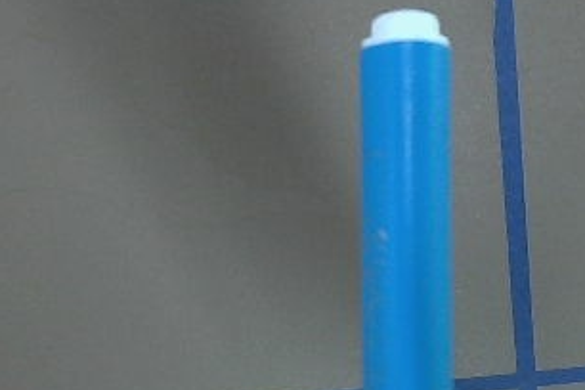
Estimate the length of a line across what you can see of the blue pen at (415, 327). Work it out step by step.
Actual span ≈ 1.3 cm
Edges: (363, 328), (449, 327)
Span in the image = √((449 − 363)² + (328 − 327)²) = 86 px
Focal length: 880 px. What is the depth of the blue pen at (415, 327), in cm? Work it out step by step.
Distance from the camera = focal length × actual span / span in the image = 880 × 1.3 / 86 = 13.3 cm
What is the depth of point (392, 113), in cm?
13.2
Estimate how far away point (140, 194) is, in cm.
44.0
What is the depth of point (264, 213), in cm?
44.2
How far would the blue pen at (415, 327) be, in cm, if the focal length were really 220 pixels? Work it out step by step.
Distance from the camera = focal length × actual span / span in the image = 220 × 1.3 / 86 = 3.3 cm
